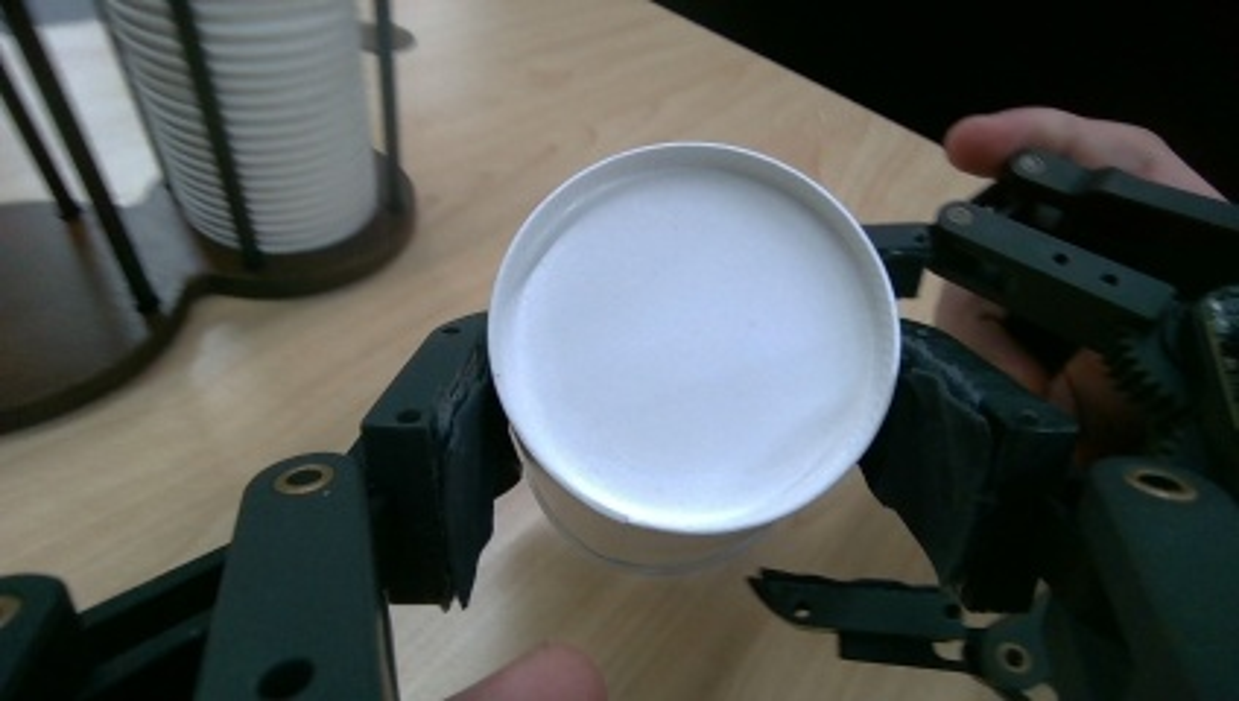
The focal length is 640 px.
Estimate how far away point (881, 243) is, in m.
0.153
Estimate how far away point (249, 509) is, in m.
0.065
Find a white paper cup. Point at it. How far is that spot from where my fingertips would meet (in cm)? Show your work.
Where the fingertips would meet: pixel (676, 361), depth ≈ 11.2 cm
White paper cup: pixel (694, 313), depth ≈ 9.2 cm
Forward = object depth − fingertip depth = 9.2 − 11.2 = -2.0 cm
Right of the fingertips ≈ 0.1 cm
Down from the fingertips ≈ -0.7 cm
Straight-line distance = √(forward² + right² + down²) = √((-2.0)² + 0.1² + (-0.7)²) = 2.1 cm
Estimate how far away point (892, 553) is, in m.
0.220
